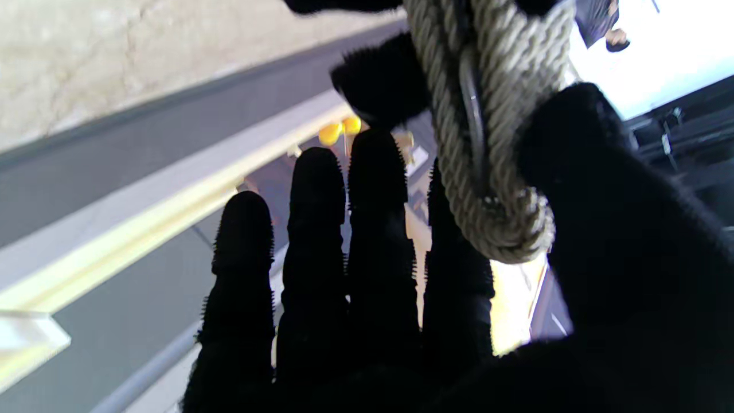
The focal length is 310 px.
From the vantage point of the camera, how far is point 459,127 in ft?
0.276

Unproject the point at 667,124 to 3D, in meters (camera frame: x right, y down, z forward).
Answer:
(3.584, -0.983, 3.677)

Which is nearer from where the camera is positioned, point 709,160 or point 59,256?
point 59,256

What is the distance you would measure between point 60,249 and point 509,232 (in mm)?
379

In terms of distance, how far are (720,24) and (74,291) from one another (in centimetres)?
455.9

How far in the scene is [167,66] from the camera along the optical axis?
331 millimetres

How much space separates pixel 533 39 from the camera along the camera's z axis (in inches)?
2.78

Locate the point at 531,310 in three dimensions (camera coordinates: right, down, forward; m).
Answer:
(0.334, 0.209, 0.631)

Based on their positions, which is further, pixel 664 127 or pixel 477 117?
pixel 664 127

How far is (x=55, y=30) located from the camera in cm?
21.2

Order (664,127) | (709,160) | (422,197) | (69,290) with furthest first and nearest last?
(664,127)
(709,160)
(422,197)
(69,290)

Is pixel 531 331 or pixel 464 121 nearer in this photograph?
pixel 464 121

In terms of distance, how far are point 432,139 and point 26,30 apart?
0.560 m

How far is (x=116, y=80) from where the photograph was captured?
30.1cm

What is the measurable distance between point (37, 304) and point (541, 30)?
1.303 feet

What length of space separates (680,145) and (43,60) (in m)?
4.963

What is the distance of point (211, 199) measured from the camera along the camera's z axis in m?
0.368

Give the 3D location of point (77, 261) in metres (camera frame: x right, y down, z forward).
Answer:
(-0.269, 0.051, 0.287)

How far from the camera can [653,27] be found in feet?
9.456

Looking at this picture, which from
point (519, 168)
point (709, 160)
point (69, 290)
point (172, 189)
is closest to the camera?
point (519, 168)

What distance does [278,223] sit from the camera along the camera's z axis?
1.314 feet

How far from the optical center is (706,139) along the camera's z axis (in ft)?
10.621

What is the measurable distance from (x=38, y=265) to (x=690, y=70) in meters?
4.815
